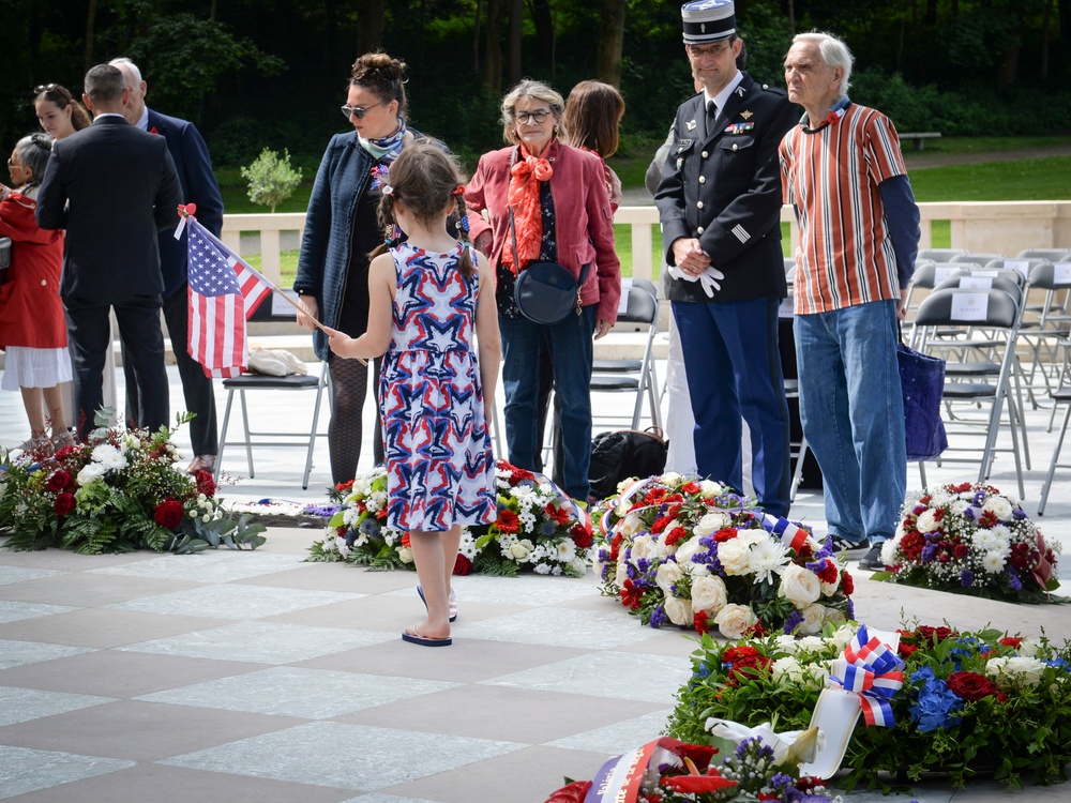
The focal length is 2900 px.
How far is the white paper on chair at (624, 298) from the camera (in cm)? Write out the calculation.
Edges: (627, 277), (623, 315)
Physical size ≈ 22.2 cm
Size in pixels = √((627 - 623)² + (315 - 277)²) = 38 px
Depth = focal length × physical size / size in pixels = 2900 × 22.2 / 38 = 1694.2 cm
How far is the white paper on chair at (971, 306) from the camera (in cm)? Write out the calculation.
Edges: (951, 306), (987, 306)
Physical size ≈ 20.3 cm
Size in pixels = 987 - 951 = 36 px
Depth = focal length × physical size / size in pixels = 2900 × 20.3 / 36 = 1635.3 cm
